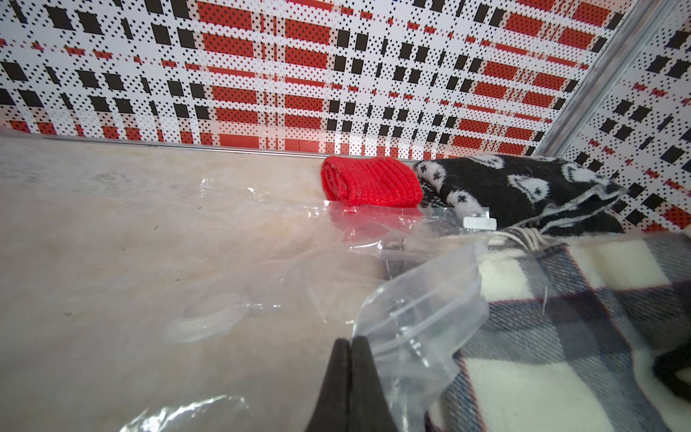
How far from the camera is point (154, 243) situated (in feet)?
0.830

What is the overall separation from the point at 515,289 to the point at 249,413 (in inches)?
8.63

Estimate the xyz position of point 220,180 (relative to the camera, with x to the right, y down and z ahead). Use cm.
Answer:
(-18.2, -4.4, 34.5)

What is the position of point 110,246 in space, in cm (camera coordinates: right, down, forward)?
(-23.8, 3.1, 24.2)

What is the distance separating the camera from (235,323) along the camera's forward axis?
207mm

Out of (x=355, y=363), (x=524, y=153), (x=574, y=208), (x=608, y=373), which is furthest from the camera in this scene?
(x=524, y=153)

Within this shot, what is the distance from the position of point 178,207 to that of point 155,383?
0.188m

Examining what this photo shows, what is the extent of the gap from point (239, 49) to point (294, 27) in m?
0.089

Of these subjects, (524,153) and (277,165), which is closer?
(277,165)

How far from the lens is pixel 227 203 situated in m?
0.316

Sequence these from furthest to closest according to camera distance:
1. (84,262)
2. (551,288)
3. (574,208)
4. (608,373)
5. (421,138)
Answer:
(421,138) → (574,208) → (84,262) → (551,288) → (608,373)

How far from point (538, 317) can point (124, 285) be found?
348mm

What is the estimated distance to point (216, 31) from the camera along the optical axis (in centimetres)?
35.1

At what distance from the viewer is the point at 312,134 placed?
1.580 feet

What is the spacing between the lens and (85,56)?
1.112 feet

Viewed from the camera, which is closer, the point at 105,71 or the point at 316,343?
the point at 316,343

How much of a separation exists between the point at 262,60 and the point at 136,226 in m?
0.285

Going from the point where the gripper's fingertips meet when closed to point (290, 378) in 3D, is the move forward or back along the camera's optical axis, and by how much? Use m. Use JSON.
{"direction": "forward", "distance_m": 0.091}

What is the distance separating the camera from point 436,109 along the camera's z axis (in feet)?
1.617

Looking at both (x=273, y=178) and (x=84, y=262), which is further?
(x=273, y=178)

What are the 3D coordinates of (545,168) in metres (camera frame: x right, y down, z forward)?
(0.327, -0.070, 0.402)

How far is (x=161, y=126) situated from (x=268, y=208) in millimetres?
272

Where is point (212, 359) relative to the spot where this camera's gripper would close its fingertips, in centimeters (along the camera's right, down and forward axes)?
(-10.4, 5.4, 9.1)

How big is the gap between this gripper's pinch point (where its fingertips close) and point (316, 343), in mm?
127

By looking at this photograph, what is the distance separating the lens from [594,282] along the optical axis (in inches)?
8.17

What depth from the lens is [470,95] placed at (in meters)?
0.483

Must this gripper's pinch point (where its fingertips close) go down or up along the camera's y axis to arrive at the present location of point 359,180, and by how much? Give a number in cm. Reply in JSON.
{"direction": "up", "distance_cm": 9.1}
